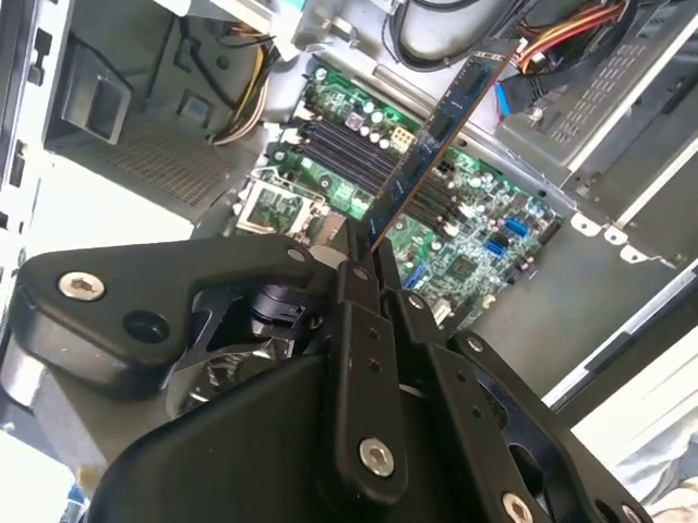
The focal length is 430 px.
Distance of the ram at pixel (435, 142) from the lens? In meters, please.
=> Approximately 0.142 m
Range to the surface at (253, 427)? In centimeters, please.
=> Approximately 6.6 cm
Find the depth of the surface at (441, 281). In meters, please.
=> Approximately 0.405 m
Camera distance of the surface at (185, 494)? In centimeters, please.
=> Approximately 5.3 cm
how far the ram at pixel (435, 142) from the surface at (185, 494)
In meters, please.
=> Approximately 0.122 m
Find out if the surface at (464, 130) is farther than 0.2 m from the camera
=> Yes
